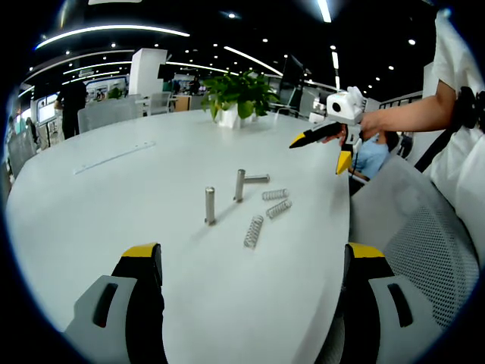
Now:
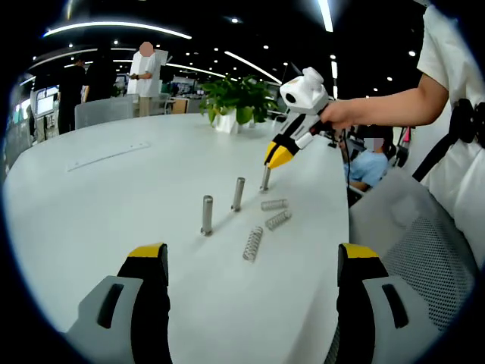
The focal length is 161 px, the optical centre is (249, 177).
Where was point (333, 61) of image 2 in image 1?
[333, 52]
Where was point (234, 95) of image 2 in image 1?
[235, 91]
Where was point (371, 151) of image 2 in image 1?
[374, 141]
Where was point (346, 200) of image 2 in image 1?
[348, 190]
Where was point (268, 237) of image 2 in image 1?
[269, 225]
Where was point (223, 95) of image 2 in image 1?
[224, 90]
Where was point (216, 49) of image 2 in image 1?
[215, 45]
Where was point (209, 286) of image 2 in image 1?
[212, 271]
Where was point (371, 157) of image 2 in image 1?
[374, 147]
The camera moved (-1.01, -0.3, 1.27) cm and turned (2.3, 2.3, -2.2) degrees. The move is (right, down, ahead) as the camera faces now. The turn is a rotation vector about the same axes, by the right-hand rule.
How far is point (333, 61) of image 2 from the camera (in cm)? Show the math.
In image 1: (333, 52)
Lens distortion: too large to triangulate
Estimated depth ~ 310.7 cm
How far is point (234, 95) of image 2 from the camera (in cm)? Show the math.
In image 1: (235, 91)
Lens distortion: too large to triangulate
Estimated depth ~ 62.6 cm
